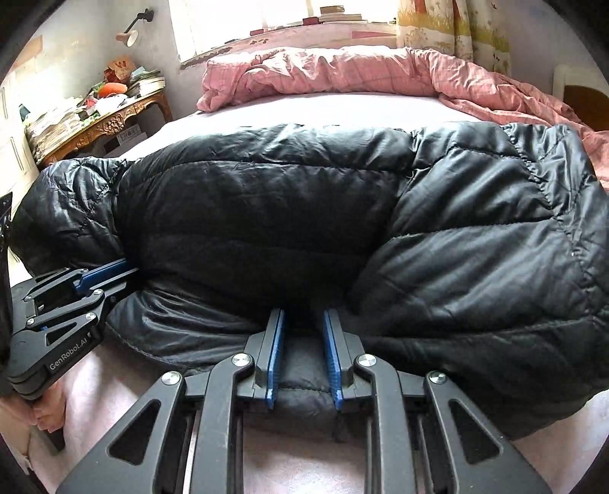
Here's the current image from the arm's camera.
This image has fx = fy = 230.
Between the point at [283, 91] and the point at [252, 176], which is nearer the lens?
the point at [252, 176]

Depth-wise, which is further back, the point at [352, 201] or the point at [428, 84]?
the point at [428, 84]

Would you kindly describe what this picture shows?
A robotic-style gripper with blue-lined jaws is in front of a black quilted padded item on a bed, with a pink cover, a window and a cluttered wooden table in the background.

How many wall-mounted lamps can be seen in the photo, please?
Just one

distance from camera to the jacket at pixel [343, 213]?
around 0.115 meters

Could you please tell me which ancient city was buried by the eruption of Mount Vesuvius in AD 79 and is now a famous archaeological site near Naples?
The city was Pompeii.

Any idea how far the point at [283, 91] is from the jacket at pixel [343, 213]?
around 0.844 meters

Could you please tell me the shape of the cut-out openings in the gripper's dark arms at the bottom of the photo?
Roughly triangular

